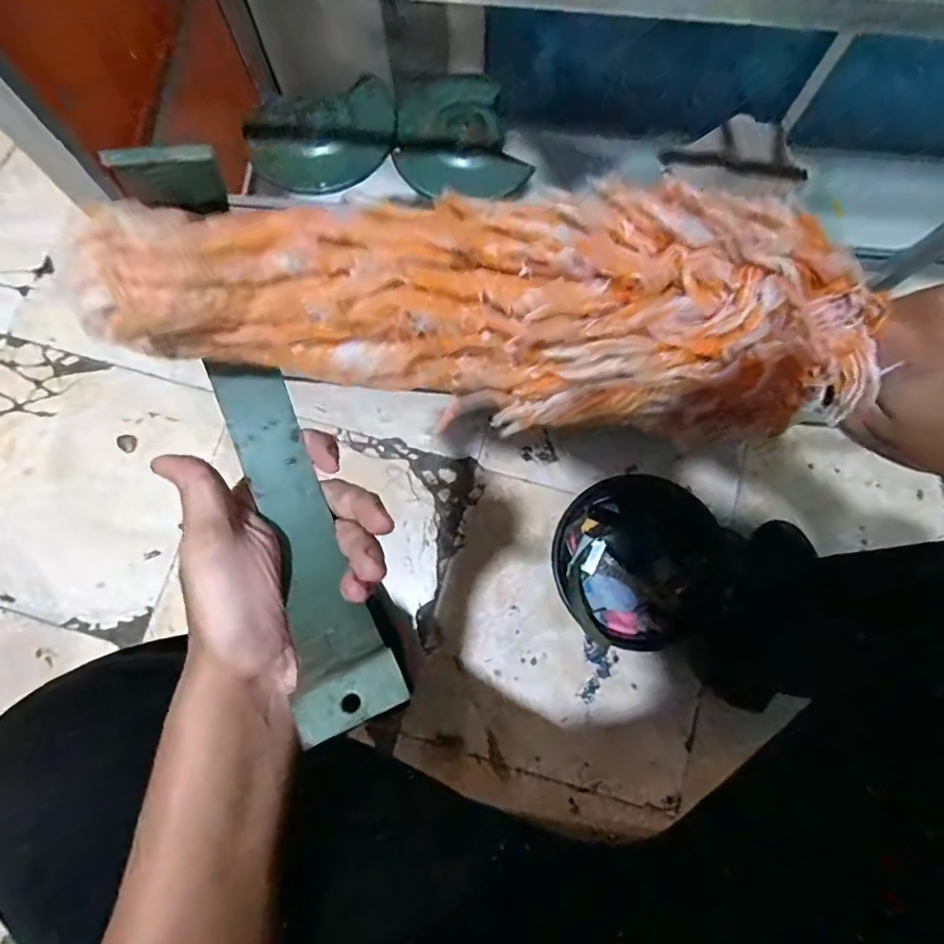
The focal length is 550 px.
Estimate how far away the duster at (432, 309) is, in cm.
23.6
